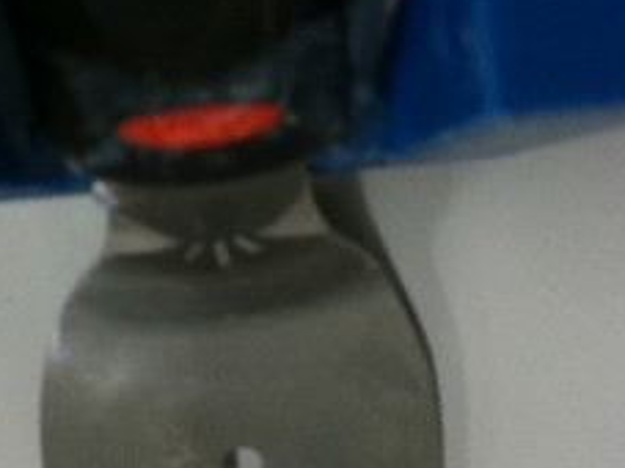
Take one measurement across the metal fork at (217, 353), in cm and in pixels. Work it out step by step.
Actual size ≈ 3.8 cm
Opposite edges: (50, 353), (425, 353)
Size in pixels = 425 - 50 = 375 px
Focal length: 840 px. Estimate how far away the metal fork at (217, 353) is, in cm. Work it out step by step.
Depth = focal length * actual size / size in pixels = 840 * 3.8 / 375 = 8.5 cm
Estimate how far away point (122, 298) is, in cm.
8.3
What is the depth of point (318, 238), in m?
0.080
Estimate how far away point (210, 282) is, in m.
0.081
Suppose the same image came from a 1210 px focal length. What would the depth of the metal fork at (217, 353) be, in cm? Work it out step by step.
Depth = focal length * actual size / size in pixels = 1210 * 3.8 / 375 = 12.3 cm
